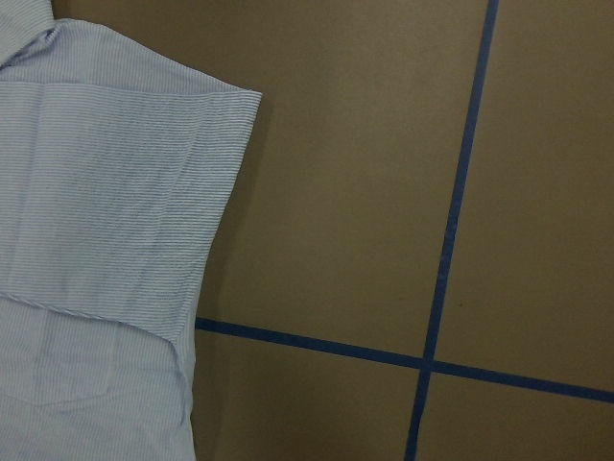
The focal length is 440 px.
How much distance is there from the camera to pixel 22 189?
0.37 meters

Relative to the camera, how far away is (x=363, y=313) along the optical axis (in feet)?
1.27

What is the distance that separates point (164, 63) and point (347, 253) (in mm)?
232

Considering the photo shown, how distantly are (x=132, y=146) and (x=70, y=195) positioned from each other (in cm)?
6.6

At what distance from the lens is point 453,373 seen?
390 millimetres

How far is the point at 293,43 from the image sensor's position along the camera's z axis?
400 mm

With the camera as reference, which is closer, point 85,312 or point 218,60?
point 85,312

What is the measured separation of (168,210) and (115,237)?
0.162 ft

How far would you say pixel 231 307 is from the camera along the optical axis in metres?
0.38

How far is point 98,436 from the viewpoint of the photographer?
0.36 meters

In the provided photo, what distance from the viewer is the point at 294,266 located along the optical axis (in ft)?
1.27

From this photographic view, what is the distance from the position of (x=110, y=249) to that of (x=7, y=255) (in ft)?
0.27

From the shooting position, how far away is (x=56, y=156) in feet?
1.23

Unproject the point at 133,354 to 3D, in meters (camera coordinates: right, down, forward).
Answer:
(-0.145, 0.105, 0.369)

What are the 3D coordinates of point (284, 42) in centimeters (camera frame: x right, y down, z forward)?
(-2.1, -16.8, 40.0)

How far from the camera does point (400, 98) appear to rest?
403 mm

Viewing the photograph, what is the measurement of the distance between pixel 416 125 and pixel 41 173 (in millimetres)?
328

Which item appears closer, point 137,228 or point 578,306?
point 137,228

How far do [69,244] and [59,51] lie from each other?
0.556 ft

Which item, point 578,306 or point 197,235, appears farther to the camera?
point 578,306

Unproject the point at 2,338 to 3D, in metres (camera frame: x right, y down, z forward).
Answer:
(-0.250, 0.090, 0.361)
